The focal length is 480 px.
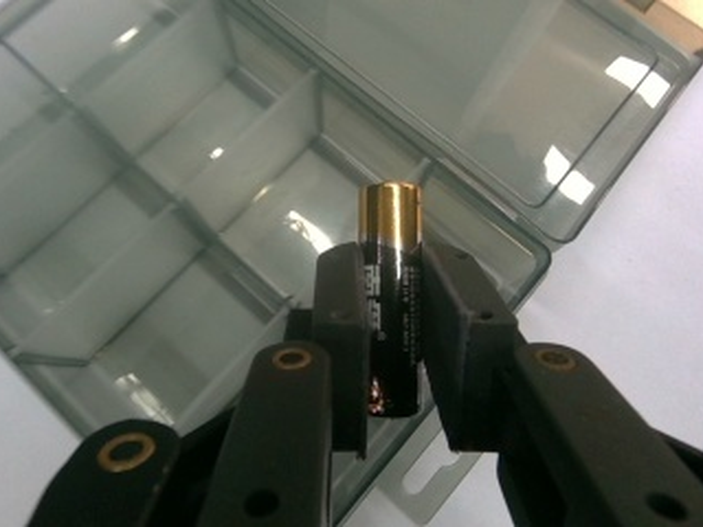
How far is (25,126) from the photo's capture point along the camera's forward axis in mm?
195

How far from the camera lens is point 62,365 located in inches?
6.13

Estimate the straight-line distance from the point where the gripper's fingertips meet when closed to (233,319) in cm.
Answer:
8.4

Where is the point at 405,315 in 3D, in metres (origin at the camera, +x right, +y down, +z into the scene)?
(0.011, 0.011, 0.100)

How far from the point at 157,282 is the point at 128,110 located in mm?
63

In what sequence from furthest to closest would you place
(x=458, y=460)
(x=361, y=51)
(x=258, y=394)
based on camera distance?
(x=361, y=51), (x=458, y=460), (x=258, y=394)

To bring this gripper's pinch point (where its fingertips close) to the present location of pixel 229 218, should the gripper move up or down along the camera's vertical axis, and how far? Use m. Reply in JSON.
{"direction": "up", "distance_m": 0.024}

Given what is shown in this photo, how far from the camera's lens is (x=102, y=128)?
164mm

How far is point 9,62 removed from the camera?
174 mm

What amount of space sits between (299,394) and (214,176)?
107mm

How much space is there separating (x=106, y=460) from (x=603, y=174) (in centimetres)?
19.6

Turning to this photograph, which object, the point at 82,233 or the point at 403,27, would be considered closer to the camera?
the point at 82,233

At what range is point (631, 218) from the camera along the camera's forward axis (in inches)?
7.54

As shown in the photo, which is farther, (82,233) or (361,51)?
(361,51)

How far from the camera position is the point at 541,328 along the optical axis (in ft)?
0.59

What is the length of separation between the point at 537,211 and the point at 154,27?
181mm

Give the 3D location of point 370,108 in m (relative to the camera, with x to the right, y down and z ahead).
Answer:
(0.006, -0.053, 0.162)

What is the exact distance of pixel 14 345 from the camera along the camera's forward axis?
135 millimetres

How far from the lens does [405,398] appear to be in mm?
97

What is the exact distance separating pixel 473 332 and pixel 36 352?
129mm

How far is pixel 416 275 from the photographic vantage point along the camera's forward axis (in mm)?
103

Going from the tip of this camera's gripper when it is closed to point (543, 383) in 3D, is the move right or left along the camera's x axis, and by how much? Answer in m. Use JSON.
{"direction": "right", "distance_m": 0.019}

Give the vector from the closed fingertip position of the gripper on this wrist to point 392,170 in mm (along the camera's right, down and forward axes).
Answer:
(8, -42, 71)

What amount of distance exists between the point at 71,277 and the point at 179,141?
0.07 m

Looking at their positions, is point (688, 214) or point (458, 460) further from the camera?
point (688, 214)

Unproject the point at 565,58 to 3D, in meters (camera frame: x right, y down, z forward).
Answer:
(0.093, -0.089, 0.207)

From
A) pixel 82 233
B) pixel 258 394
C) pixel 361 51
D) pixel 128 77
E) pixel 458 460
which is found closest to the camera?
pixel 258 394
